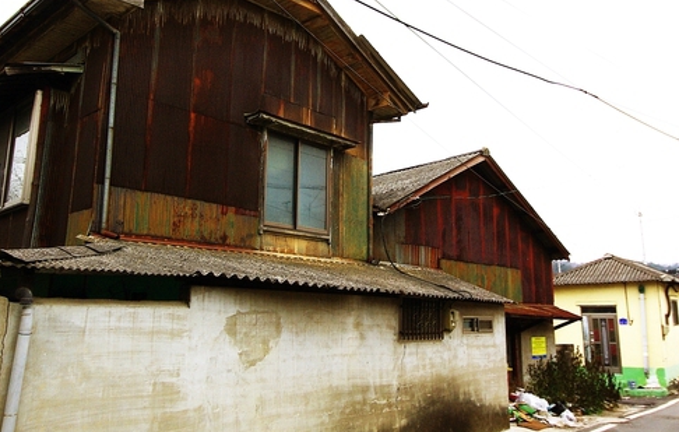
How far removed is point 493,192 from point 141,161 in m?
10.0

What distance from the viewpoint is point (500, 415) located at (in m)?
10.8

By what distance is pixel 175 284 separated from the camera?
631 cm

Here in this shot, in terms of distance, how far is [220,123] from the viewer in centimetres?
831

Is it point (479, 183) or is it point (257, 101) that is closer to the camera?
point (257, 101)

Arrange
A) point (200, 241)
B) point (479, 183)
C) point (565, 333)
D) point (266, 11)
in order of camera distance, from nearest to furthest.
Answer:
point (200, 241), point (266, 11), point (479, 183), point (565, 333)

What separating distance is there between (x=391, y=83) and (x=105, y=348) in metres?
7.34

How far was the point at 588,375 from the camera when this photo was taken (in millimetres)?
14499

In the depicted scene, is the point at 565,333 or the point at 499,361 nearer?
the point at 499,361

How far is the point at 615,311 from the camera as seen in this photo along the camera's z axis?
21.0m

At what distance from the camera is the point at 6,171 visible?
28.1 feet

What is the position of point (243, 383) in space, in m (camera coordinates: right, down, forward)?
(-1.18, 2.08, 6.45)

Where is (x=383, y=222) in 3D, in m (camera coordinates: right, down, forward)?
(0.96, 0.16, 11.20)

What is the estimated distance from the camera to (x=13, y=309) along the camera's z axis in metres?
4.82

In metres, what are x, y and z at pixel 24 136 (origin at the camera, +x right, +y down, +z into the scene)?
(-4.81, -1.21, 8.38)

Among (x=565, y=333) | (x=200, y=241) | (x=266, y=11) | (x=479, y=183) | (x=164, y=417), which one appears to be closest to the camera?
(x=164, y=417)

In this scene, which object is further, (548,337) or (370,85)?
(548,337)

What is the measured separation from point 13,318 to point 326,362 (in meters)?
4.02

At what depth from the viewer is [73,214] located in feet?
23.8

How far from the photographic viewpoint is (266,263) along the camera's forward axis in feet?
24.8

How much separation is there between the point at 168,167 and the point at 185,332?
106 inches

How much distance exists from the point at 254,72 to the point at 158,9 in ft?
5.46

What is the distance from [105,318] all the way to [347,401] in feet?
12.3
